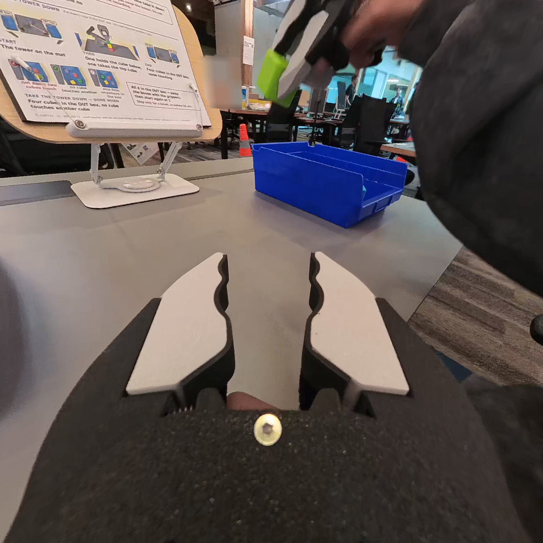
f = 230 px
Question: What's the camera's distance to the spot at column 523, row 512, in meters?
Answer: About 0.186 m.

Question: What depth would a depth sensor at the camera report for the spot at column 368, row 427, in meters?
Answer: About 0.049 m.

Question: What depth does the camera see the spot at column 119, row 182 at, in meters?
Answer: About 0.508 m.

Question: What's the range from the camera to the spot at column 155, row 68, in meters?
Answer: About 0.402 m.

